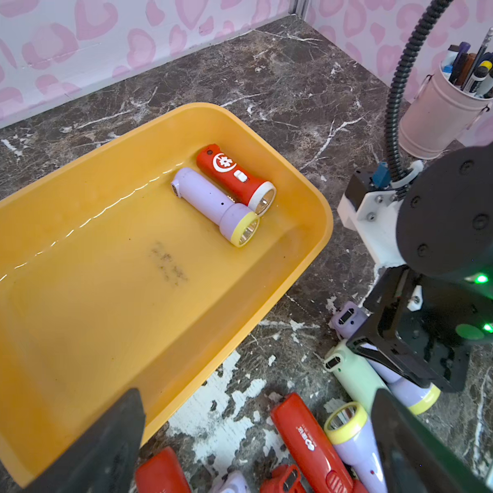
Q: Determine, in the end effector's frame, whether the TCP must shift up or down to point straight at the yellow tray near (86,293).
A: Down.
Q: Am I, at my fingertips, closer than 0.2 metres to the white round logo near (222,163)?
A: No.
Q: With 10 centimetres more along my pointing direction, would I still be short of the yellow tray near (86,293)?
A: Yes.
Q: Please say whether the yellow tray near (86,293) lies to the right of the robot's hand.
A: No.
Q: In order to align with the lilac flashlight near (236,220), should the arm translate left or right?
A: Left.
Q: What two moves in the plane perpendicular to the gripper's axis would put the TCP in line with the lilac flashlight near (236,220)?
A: 0.024 metres left, 0.034 metres down.
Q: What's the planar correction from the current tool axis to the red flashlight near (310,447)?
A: 0.048 metres right, 0.176 metres down.
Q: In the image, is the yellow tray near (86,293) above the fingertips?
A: Yes.
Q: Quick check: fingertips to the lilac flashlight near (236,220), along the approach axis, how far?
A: 0.238 metres.
